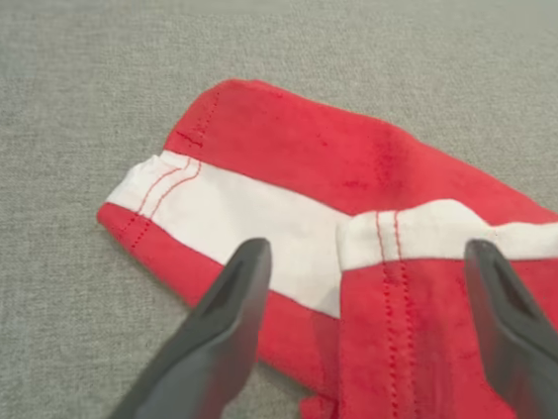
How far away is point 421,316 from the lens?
12.0 centimetres

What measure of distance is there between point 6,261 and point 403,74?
0.21m

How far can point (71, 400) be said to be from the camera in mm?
145

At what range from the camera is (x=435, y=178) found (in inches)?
6.87

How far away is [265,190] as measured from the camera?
18.5 cm

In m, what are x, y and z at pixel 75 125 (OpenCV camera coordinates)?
(-0.082, -0.034, 0.211)

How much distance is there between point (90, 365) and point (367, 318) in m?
0.09

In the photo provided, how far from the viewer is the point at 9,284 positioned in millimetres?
164

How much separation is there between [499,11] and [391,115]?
0.695 ft

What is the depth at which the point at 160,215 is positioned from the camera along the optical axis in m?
0.18

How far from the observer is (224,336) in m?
0.08

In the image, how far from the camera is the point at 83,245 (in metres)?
0.18

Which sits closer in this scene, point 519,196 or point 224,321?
point 224,321

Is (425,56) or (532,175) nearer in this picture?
(532,175)

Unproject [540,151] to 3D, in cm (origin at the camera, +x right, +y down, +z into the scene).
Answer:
(14.1, -3.2, 24.4)

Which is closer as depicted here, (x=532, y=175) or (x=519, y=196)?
(x=519, y=196)

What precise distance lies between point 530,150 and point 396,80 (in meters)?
0.08

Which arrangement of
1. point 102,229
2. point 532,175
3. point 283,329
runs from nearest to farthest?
point 283,329 → point 102,229 → point 532,175

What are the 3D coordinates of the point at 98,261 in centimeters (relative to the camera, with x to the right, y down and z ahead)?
(-6.0, 1.8, 17.2)

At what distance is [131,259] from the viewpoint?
0.572 feet

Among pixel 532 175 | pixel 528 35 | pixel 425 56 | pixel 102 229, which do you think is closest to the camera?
pixel 102 229

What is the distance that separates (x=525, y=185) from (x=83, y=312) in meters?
0.20

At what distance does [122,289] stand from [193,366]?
0.327 feet
